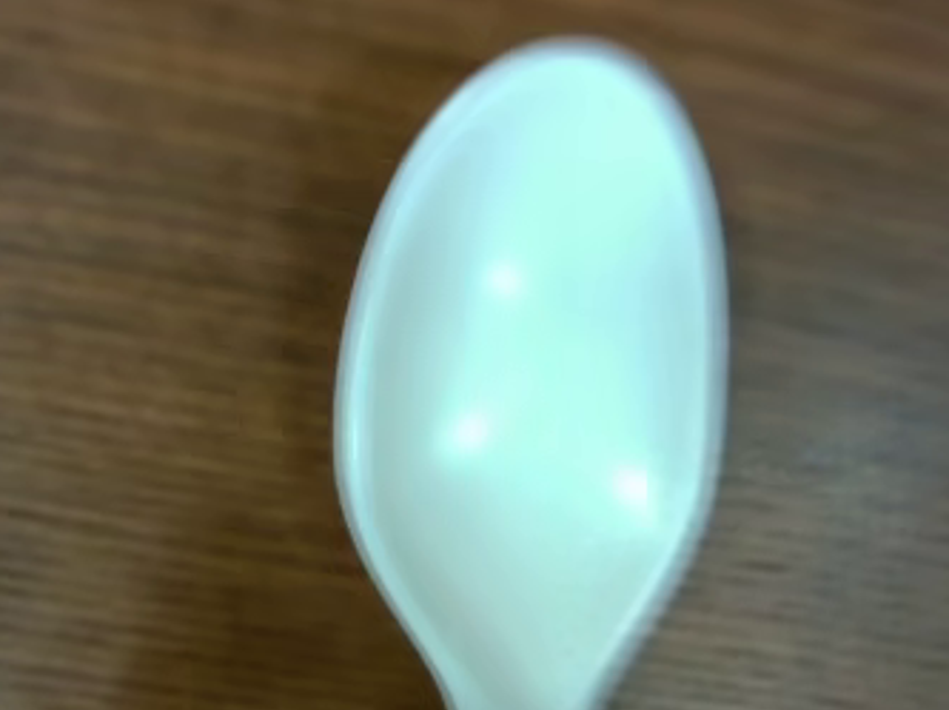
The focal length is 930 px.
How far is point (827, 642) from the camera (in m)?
0.103
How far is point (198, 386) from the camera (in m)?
0.091
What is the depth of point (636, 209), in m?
0.084
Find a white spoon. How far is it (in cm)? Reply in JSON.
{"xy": [534, 346], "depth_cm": 8.7}
